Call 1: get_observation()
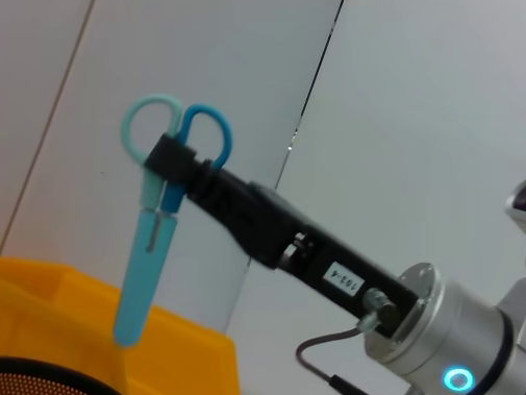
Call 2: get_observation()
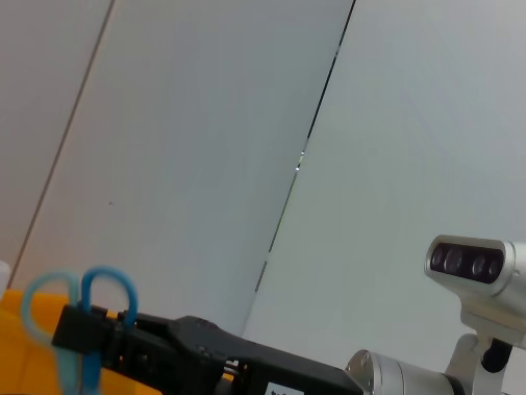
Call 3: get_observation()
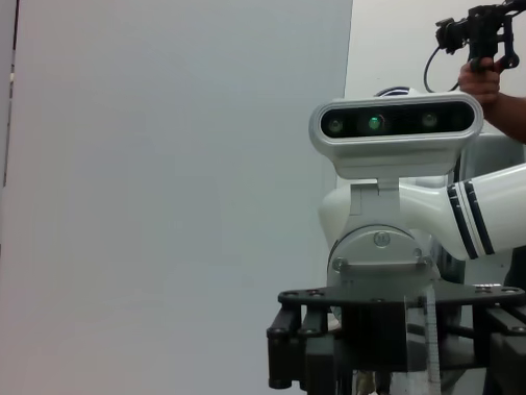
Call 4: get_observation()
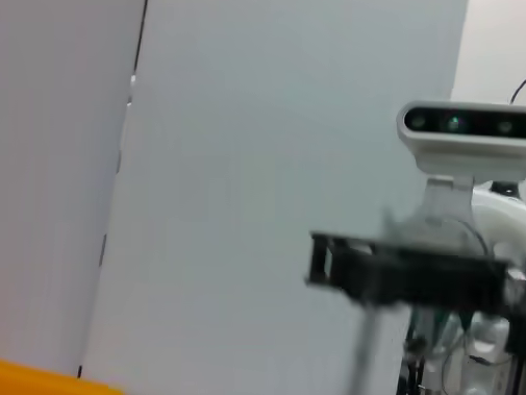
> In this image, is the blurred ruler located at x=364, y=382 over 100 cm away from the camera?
No.
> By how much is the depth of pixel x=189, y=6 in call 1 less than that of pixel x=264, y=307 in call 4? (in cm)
17.4
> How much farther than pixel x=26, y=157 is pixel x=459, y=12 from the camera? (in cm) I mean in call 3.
135.6
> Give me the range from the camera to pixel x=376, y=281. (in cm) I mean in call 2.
79.2
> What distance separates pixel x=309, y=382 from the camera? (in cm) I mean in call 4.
77.9
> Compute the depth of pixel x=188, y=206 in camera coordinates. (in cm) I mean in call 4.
80.7
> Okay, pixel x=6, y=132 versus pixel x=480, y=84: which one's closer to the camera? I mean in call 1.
pixel x=6, y=132
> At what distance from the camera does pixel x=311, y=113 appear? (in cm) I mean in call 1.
86.3
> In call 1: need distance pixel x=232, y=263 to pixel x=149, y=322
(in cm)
32.1
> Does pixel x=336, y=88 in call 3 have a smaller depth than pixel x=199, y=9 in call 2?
No.
